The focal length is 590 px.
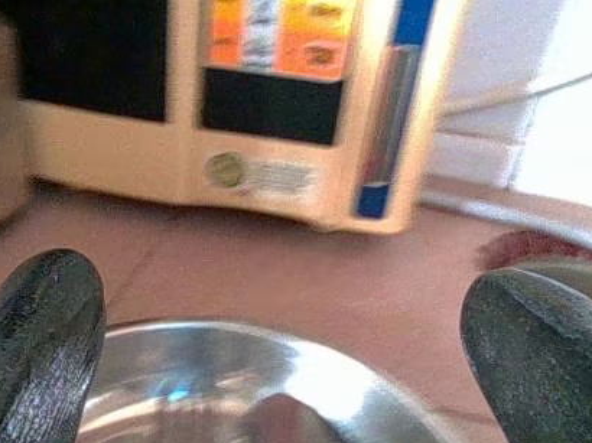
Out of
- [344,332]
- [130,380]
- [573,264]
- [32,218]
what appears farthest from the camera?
[573,264]

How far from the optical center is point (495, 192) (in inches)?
18.26

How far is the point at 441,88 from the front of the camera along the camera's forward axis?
11.50 inches

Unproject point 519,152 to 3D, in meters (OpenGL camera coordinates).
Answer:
(0.169, 0.052, -0.462)

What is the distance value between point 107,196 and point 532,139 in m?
0.314

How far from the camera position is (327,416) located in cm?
20.7

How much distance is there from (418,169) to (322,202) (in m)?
0.052

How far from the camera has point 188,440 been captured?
196mm

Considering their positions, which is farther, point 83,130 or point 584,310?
point 83,130

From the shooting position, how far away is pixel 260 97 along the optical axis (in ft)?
0.949

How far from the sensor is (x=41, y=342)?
71 mm

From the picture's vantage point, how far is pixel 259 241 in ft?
1.106

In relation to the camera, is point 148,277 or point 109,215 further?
point 109,215

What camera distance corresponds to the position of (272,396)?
0.679ft

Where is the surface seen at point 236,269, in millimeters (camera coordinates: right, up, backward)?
(-32, -26, -309)

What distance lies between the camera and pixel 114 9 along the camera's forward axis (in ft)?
0.910

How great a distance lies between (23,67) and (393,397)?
0.799ft

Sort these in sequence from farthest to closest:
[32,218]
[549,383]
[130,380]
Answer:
[32,218], [130,380], [549,383]

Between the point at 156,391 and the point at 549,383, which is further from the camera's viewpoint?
the point at 156,391

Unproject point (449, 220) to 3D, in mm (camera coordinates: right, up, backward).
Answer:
(104, 0, -408)

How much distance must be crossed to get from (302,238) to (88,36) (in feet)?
0.523

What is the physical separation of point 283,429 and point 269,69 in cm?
17.0

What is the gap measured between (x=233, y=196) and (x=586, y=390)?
0.255m
